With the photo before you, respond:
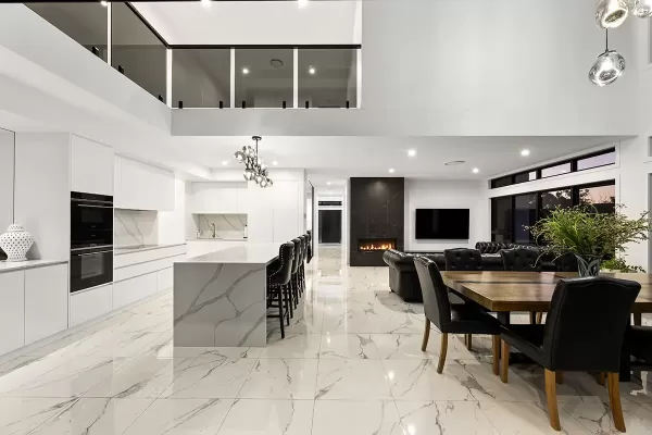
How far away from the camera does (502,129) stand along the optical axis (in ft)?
15.9

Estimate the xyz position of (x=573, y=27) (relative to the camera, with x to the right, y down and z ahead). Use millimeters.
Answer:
(3532, -2709, 4824)

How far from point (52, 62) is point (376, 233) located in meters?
7.84

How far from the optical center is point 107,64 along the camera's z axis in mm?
3613

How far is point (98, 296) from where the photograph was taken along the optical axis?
14.3ft

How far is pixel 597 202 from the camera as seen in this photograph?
5965 mm

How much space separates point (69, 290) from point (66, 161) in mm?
1493

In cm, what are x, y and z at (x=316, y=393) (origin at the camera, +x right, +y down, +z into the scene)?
(-7, 134, 258)

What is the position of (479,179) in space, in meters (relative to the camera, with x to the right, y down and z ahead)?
(4.52, -1.10, 9.92)

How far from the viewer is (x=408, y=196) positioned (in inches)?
397

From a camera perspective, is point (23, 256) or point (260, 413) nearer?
point (260, 413)

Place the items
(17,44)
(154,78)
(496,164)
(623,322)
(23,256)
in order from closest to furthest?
(623,322)
(17,44)
(23,256)
(154,78)
(496,164)

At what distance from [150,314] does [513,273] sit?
15.4ft

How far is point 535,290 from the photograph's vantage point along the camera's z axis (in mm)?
2793

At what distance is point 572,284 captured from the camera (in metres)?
2.05

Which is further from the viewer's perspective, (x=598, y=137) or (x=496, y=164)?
(x=496, y=164)

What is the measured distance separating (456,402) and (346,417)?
835mm

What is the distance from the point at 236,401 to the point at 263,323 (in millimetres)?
1060

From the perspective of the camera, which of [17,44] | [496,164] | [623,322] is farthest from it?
[496,164]

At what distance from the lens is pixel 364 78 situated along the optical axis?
4828 millimetres

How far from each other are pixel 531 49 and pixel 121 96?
216 inches

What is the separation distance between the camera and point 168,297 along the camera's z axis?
5.71m
